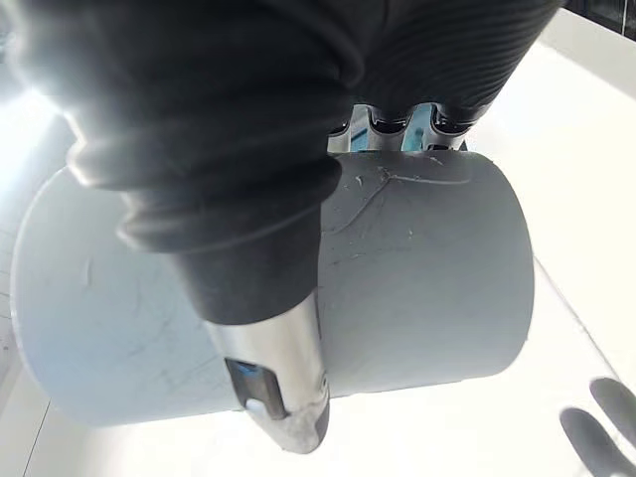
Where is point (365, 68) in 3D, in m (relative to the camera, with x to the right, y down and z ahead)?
(0.012, -0.040, 0.065)

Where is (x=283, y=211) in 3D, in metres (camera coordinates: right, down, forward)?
(-0.005, -0.007, 0.053)

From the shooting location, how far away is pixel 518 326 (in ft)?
0.31

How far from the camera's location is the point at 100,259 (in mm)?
86

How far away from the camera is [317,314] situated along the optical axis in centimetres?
8.2

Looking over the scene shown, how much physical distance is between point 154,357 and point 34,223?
0.173 feet

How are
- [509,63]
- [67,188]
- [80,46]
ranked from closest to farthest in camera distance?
[80,46], [509,63], [67,188]

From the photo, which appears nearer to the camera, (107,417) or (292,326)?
(292,326)

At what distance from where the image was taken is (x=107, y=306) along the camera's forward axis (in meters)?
0.08

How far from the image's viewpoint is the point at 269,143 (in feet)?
0.17

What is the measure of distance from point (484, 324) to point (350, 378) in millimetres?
44

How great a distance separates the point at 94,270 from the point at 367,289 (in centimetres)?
7.8

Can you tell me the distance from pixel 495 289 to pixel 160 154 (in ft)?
0.31

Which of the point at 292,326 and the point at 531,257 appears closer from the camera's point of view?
the point at 292,326

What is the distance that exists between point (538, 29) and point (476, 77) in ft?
0.05

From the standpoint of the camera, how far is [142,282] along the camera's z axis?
86 millimetres

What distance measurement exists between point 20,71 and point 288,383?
2.93 inches

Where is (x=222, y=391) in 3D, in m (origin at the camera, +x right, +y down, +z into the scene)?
(-0.027, 0.042, 0.091)

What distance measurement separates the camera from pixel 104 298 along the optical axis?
84mm

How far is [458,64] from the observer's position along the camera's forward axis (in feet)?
0.22

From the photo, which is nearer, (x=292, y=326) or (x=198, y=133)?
(x=198, y=133)

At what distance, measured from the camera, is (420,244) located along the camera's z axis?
9.2cm

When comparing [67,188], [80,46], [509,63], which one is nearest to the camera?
[80,46]
